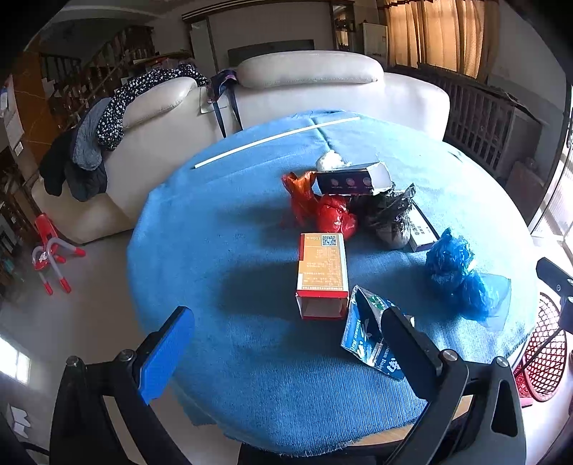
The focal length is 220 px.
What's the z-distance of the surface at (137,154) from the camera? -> 72.9 cm
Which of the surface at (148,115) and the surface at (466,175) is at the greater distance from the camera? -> The surface at (148,115)
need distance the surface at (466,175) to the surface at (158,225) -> 70.0 cm
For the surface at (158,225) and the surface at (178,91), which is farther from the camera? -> The surface at (178,91)
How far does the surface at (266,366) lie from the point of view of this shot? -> 19.3 cm
